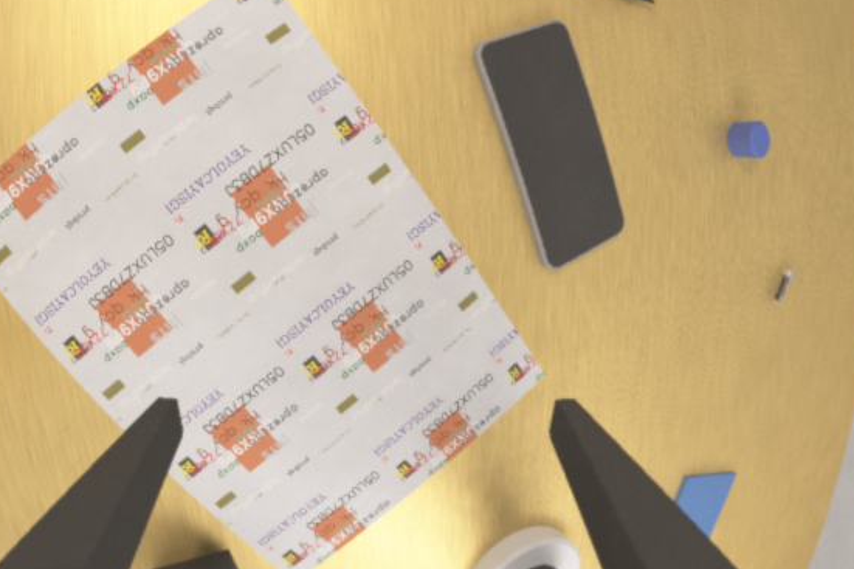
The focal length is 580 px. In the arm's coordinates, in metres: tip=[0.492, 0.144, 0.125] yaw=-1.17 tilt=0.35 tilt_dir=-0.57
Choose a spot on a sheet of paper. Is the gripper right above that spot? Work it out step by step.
Sheet of paper: at (251, 278)
Spot straight below the gripper: (272, 286)
Offset right in the picture ≈ -0.011 m
Offset up in the picture ≈ 0.006 m
Picture right, in the arm's axes = (cos(yaw), sin(yaw)) = (cos(-1.17), sin(-1.17)) = (0.390, -0.921)
Picture up, in the arm's axes = (-sin(yaw), cos(yaw)) = (0.921, 0.390)
Move = offset right · picture right + offset up · picture up = -0.011 · (0.390, -0.921) + 0.006 · (0.921, 0.390) = (0.001, 0.012) m
New position = tip + move = (0.492, 0.144) + (0.001, 0.012) = (0.493, 0.156) m
Length of the move = √(0.001² + 0.012²) = 0.012 m
Lined up (within 0.02 m)? 0.012 < 0.02, so yes
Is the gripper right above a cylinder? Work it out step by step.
Cylinder: at (747, 140)
Spot straight below the gripper: (272, 286)
Offset right in the picture ≈ 0.342 m
Offset up in the picture ≈ 0.092 m
Picture right, in the arm's axes = (cos(yaw), sin(yaw)) = (cos(-1.17), sin(-1.17)) = (0.390, -0.921)
Picture up, in the arm's axes = (-sin(yaw), cos(yaw)) = (0.921, 0.390)
Move = offset right · picture right + offset up · picture up = 0.342 · (0.390, -0.921) + 0.092 · (0.921, 0.390) = (0.218, -0.279) m
New position = tip + move = (0.492, 0.144) + (0.218, -0.279) = (0.710, -0.135) m
Length of the move = √(0.218² + (-0.279)²) = 0.354 m
Lined up (within 0.02 m)? 0.354 ≥ 0.02, so no
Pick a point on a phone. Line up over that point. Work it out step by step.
Phone: at (550, 140)
Spot straight below the gripper: (272, 286)
Offset right in the picture ≈ 0.162 m
Offset up in the picture ≈ 0.080 m
Picture right, in the arm's axes = (cos(yaw), sin(yaw)) = (cos(-1.17), sin(-1.17)) = (0.390, -0.921)
Picture up, in the arm's axes = (-sin(yaw), cos(yaw)) = (0.921, 0.390)
Move = offset right · picture right + offset up · picture up = 0.162 · (0.390, -0.921) + 0.080 · (0.921, 0.390) = (0.137, -0.118) m
New position = tip + move = (0.492, 0.144) + (0.137, -0.118) = (0.629, 0.026) m
Length of the move = √(0.137² + (-0.118)²) = 0.181 m
Lined up before the move (within 0.02 m)? 0.181 ≥ 0.02, so no
